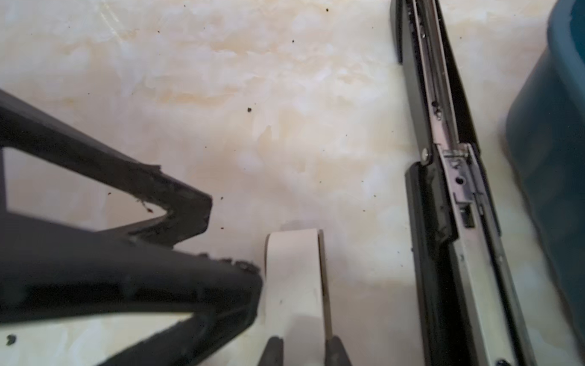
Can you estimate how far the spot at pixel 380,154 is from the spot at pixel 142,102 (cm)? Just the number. 17.1
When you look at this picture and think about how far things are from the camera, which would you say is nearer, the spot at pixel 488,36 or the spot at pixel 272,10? spot at pixel 488,36
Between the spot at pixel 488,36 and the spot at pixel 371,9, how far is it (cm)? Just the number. 8.6
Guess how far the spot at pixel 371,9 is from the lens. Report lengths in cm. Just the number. 22.4
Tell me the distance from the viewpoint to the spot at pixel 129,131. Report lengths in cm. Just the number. 20.3
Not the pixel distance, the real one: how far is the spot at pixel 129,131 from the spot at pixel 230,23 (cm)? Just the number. 11.4
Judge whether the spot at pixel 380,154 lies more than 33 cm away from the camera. no
